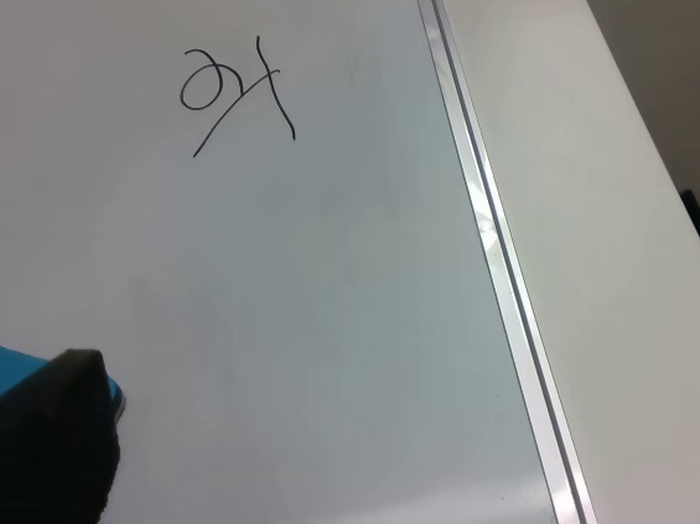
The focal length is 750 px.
The gap between the jaw tips and the eraser seen at <15, 366> is about 0.359 meters.
